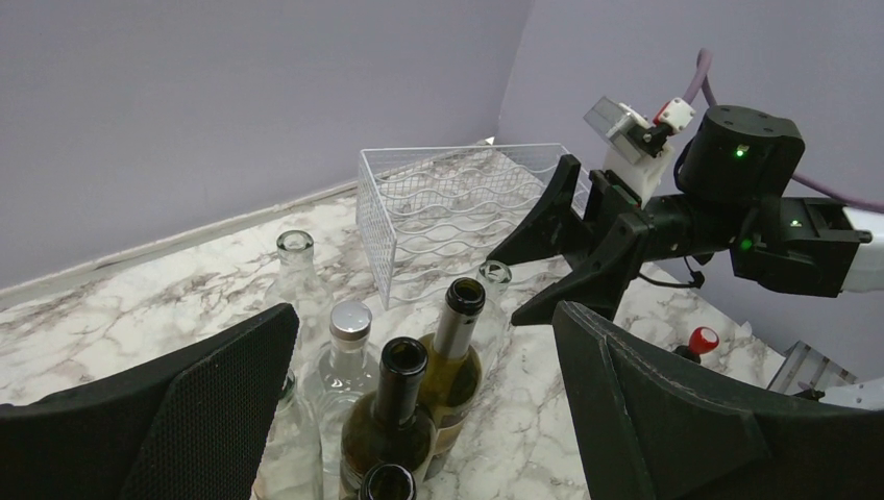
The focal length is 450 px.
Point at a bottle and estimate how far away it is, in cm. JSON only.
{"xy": [388, 434], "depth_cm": 32.3}
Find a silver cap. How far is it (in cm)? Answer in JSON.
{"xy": [351, 313], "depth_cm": 36.6}
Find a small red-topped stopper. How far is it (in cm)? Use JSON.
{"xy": [704, 338], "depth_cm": 64.2}
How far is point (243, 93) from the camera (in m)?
0.632
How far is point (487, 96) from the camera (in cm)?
100.3
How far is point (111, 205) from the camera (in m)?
0.609
